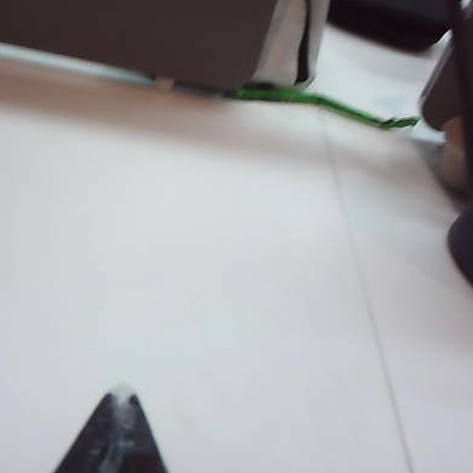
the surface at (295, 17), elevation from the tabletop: 0.102 m
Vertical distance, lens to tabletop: 0.326 m
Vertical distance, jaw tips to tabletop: 0.237 m
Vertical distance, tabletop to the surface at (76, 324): 0.000 m
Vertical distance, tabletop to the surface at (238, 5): 0.124 m
